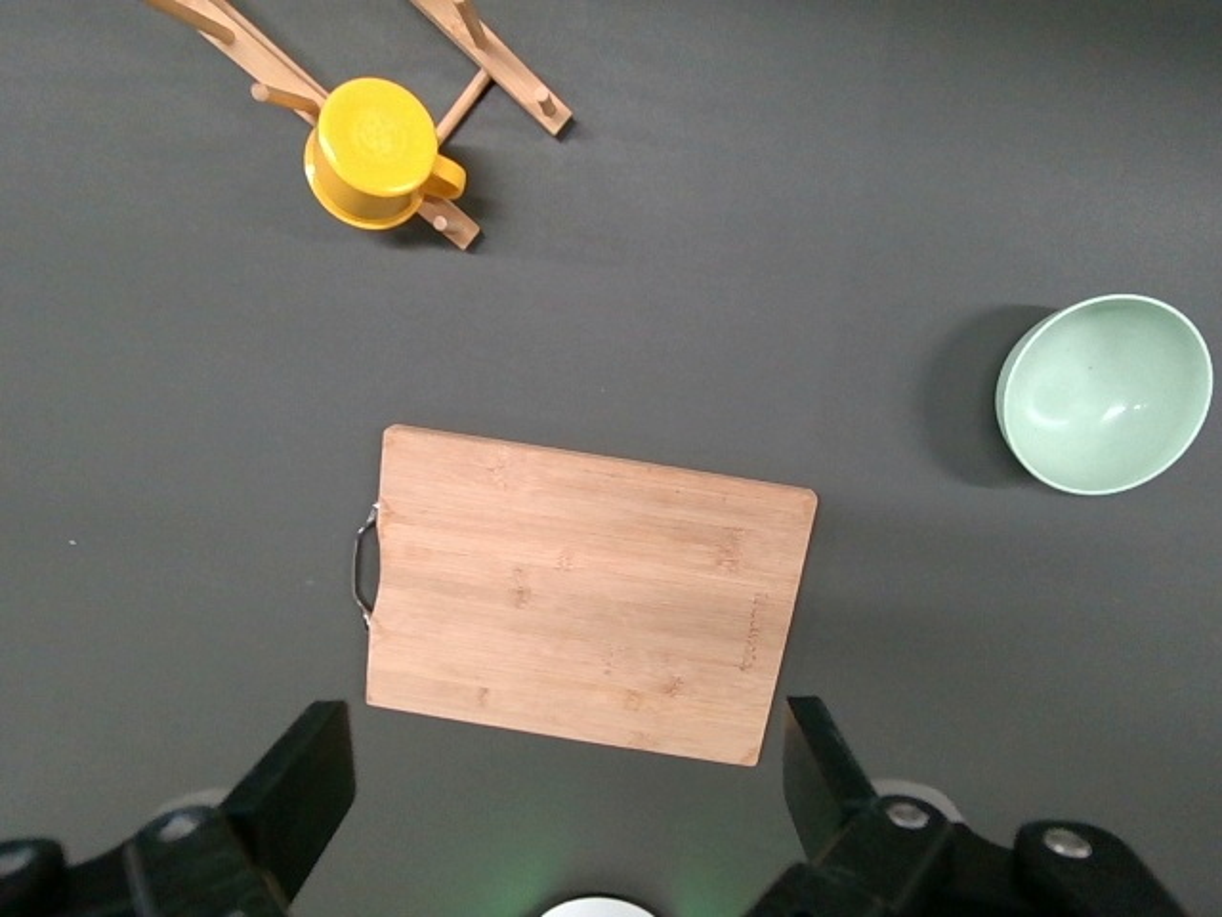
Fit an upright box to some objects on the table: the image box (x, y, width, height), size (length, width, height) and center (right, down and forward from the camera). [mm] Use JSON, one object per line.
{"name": "light green bowl", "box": [997, 294, 215, 201], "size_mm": [127, 125, 49], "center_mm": [339, -44, 515]}

